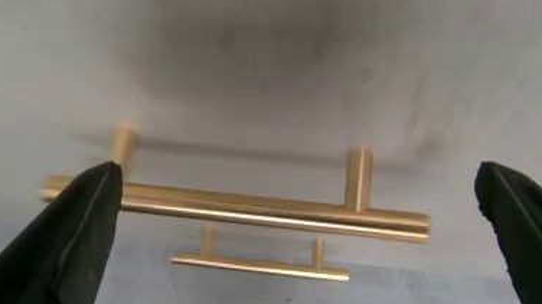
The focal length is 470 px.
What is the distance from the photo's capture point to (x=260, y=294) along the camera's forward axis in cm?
51.3

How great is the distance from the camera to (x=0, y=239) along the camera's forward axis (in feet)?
1.820

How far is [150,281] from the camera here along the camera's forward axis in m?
0.524

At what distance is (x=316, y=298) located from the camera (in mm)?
510

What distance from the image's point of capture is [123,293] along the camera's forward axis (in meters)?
0.521

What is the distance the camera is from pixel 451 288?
510mm
